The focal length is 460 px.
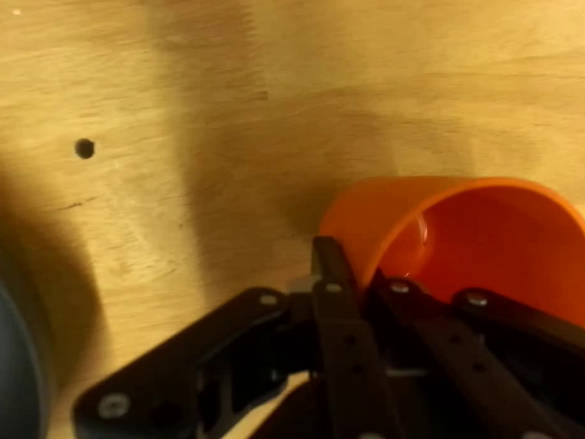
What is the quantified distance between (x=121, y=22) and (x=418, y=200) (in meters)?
0.158

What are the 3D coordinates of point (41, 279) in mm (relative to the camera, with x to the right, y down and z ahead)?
(-125, 30, 222)

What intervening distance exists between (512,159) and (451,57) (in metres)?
0.060

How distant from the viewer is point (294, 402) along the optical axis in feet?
0.291

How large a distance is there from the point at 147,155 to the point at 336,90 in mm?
97

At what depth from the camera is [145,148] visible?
0.219 m

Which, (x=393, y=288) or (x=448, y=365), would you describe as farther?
(x=393, y=288)

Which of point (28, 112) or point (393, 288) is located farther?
point (28, 112)

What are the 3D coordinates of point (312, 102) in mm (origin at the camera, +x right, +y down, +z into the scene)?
(10, -57, 226)

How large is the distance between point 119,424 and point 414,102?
0.661ft

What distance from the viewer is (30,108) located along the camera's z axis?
20.9 cm

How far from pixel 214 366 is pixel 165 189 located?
0.467 ft

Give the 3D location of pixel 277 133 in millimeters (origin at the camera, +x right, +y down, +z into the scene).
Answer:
(-8, -42, 226)

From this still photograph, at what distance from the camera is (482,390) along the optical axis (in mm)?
84

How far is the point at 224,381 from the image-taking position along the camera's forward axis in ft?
0.339

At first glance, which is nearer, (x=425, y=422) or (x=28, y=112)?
(x=425, y=422)

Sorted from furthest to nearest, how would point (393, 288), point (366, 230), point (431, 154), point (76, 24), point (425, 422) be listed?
point (431, 154) → point (76, 24) → point (366, 230) → point (393, 288) → point (425, 422)

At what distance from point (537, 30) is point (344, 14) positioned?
9.5 centimetres

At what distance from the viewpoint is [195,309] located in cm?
23.5

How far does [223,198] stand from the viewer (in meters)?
0.228

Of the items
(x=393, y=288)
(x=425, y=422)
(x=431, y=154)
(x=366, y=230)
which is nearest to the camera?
(x=425, y=422)

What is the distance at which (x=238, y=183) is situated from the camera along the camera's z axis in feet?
0.747

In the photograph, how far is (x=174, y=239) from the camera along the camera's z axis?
228 mm
